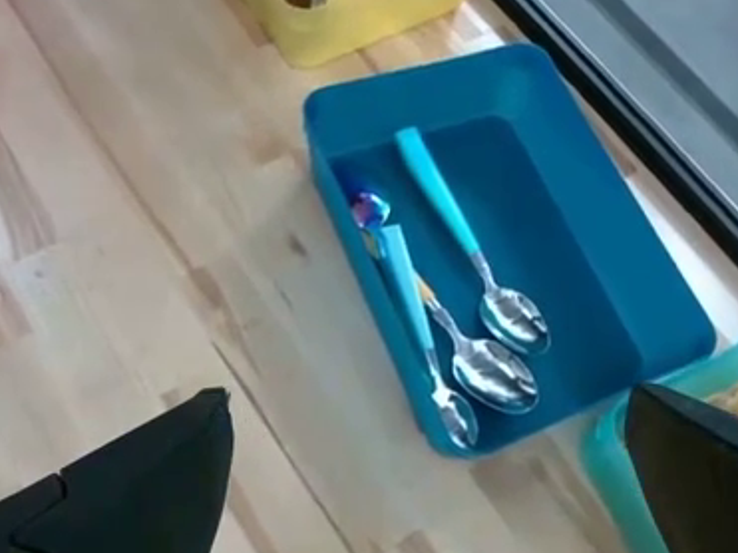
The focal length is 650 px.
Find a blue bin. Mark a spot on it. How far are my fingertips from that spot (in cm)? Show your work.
Where the fingertips would meet: pixel (450, 423), depth ≈ 10.9 cm
Blue bin: pixel (573, 247), depth ≈ 48.0 cm
Forward = object depth - fingertip depth = 48.0 - 10.9 = 37.1 cm
Right of the fingertips ≈ 12.7 cm
Down from the fingertips ≈ -6.7 cm
Total distance = √(forward² + right² + down²) = √(37.1² + 12.7² + (-6.7)²) = 39.8 cm
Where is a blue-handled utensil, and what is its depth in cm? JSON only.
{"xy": [516, 325], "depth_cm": 42.7}
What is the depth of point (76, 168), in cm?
44.9
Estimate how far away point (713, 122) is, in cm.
172.3
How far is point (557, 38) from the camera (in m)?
0.539
